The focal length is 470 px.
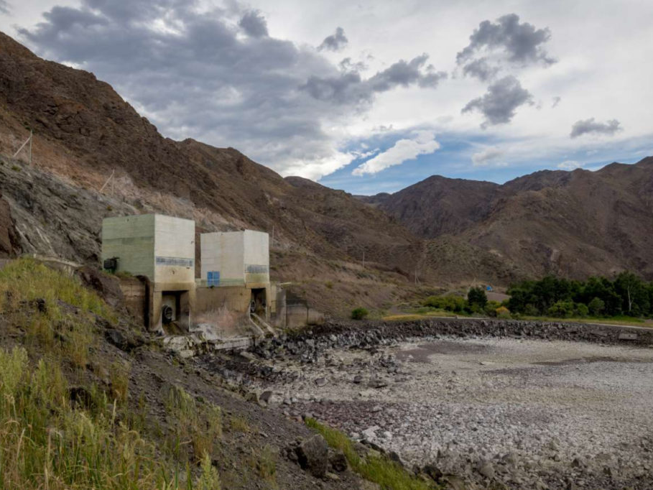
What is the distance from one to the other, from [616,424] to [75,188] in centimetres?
4317

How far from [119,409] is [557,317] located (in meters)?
53.5

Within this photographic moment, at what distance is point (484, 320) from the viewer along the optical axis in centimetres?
4658

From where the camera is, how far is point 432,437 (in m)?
12.7

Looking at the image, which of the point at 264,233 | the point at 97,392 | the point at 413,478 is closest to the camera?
the point at 97,392

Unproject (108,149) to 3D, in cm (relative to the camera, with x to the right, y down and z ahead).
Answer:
(-2675, -1164, 5656)

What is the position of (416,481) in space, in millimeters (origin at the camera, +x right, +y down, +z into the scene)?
(1625, 4283, 8555)

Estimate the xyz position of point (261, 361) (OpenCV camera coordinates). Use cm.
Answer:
(-355, 633, 2526)

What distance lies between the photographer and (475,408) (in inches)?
618

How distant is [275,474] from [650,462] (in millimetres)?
10031

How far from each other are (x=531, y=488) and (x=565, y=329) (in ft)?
118

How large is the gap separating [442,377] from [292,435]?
14624mm

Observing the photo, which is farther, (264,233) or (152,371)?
(264,233)

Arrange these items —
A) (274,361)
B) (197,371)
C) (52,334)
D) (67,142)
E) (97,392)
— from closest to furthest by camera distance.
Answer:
(97,392)
(52,334)
(197,371)
(274,361)
(67,142)

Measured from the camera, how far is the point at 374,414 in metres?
14.9

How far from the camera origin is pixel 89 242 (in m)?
34.6

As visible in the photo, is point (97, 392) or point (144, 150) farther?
point (144, 150)

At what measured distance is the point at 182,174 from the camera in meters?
68.1

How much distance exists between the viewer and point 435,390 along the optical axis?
1853cm

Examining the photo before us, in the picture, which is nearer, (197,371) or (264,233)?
(197,371)

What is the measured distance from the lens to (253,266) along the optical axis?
32.7 metres

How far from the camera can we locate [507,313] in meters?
54.3

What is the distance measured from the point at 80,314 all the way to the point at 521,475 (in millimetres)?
9802
